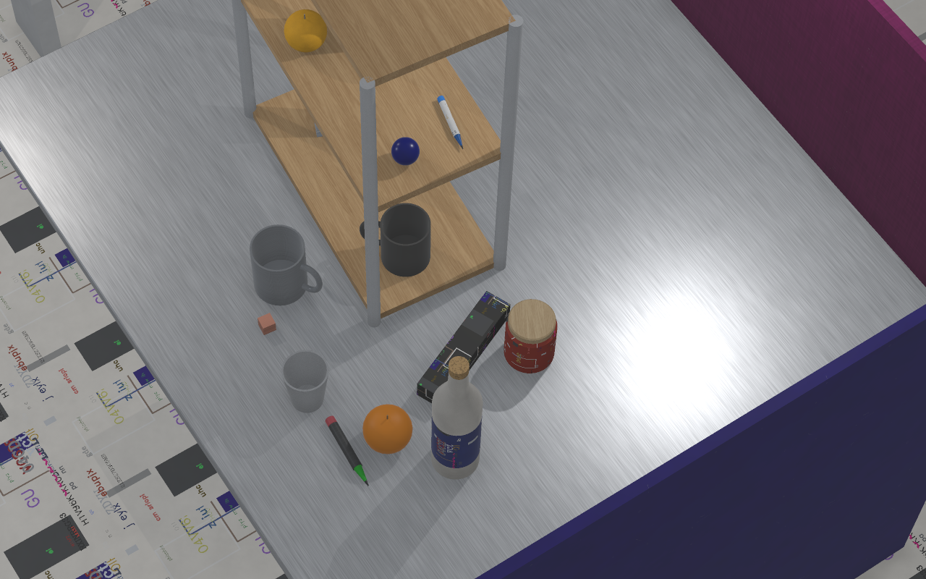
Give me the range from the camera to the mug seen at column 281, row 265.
3.59 m

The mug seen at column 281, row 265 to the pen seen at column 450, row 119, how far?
0.44 m

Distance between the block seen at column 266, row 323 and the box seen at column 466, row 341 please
0.32 m

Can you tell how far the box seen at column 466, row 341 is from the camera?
3.48 m

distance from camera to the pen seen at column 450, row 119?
3.33 m

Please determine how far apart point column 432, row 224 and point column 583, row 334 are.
0.31 m

